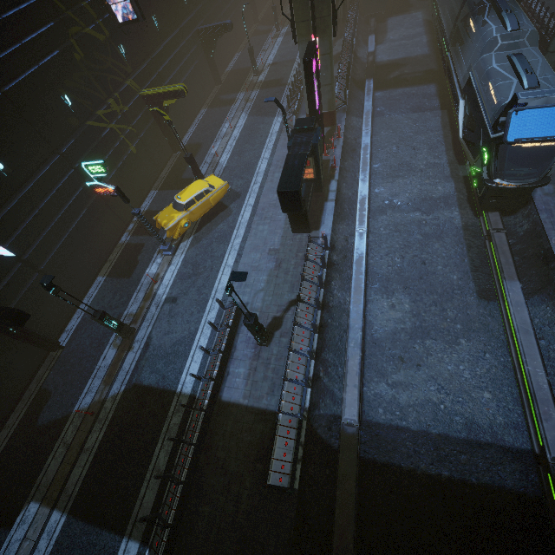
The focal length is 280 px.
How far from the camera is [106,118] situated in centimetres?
1803

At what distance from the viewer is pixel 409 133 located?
20875 mm

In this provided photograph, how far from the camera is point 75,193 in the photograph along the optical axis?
53.8 ft

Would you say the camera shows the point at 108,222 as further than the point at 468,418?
Yes

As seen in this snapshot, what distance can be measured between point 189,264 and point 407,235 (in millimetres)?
12953

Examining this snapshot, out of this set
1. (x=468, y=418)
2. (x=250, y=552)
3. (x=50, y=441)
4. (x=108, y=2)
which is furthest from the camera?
(x=108, y=2)

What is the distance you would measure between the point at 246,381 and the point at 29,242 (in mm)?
13185

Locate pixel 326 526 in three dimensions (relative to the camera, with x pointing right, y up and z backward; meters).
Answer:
(1.74, -8.87, -9.88)

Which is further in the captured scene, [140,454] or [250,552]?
[140,454]

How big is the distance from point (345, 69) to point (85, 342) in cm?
2985

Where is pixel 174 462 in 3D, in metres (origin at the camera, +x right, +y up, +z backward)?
(-4.13, -7.44, -11.15)

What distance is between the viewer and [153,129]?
22.1m

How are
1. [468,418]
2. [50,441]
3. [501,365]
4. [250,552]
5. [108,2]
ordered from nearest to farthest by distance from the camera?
1. [250,552]
2. [468,418]
3. [501,365]
4. [50,441]
5. [108,2]

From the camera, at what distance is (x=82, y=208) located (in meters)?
16.9

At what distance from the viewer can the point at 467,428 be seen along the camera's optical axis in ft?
34.8

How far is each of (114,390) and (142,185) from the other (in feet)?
50.1

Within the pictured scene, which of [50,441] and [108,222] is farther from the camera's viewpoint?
[108,222]

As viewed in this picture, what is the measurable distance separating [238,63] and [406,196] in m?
28.3

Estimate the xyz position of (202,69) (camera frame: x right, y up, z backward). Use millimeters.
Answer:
(-7687, 21284, -28438)

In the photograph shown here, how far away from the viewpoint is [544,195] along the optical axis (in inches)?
559

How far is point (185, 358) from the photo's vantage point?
13539 millimetres

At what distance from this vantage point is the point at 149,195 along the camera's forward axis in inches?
859

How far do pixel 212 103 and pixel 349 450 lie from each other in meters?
31.7
